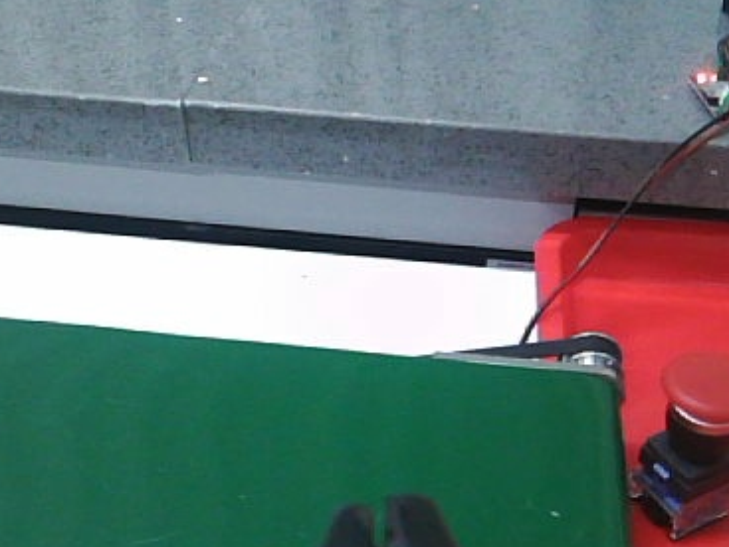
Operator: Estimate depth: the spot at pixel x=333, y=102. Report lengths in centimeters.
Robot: About 53 centimeters from the camera.
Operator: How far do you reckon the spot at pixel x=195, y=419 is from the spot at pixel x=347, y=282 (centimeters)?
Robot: 20 centimeters
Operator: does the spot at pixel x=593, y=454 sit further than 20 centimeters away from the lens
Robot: Yes.
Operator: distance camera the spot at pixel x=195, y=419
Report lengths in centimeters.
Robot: I'd say 38 centimeters.
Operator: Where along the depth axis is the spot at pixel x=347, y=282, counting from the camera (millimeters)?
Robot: About 565 millimeters.
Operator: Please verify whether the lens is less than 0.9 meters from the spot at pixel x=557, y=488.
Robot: Yes.
